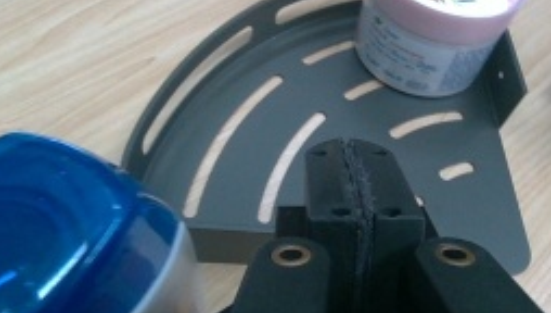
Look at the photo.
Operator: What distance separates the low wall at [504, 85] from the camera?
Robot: Estimated at 29.9 centimeters.
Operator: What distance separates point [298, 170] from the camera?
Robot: Estimated at 27.9 centimeters.
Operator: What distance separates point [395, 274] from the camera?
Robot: Estimated at 8.4 centimeters.
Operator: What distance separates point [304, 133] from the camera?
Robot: Estimated at 29.4 centimeters.
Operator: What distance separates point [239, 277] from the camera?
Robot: Estimated at 24.3 centimeters.
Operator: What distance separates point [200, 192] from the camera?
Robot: Estimated at 26.6 centimeters.
